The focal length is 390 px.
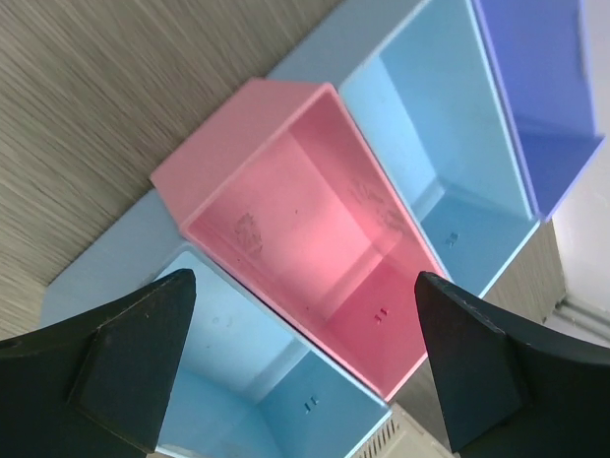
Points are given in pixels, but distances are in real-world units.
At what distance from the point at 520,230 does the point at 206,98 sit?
8.09 inches

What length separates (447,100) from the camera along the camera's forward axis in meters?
0.22

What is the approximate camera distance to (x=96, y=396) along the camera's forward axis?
8.2 centimetres

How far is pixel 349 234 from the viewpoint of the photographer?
0.857 feet

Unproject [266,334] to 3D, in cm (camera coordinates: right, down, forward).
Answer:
(-2.6, 7.1, 25.8)

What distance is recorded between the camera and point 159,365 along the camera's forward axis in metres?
0.12

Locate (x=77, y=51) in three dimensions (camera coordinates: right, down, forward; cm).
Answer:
(-9.2, -7.1, 15.5)

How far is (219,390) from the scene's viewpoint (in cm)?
25.2

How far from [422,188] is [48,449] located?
258 mm

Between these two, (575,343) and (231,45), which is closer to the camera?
(575,343)

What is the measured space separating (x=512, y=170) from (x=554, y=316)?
456 mm

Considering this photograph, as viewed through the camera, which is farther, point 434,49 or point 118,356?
point 434,49

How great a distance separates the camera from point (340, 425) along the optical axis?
0.789 feet

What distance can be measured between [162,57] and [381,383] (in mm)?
209

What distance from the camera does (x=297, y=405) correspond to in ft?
0.86

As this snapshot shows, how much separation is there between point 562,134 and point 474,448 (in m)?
0.25

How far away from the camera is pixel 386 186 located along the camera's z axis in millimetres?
180

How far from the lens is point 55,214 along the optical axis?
17.1cm

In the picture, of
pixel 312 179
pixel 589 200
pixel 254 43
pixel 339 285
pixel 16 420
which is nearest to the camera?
pixel 16 420

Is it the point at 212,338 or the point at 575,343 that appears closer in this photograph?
the point at 575,343

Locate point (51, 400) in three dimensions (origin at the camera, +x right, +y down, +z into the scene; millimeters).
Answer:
(-45, 31, 69)

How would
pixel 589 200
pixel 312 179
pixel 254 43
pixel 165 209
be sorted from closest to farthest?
pixel 165 209, pixel 254 43, pixel 312 179, pixel 589 200

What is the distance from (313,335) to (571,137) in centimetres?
22.4
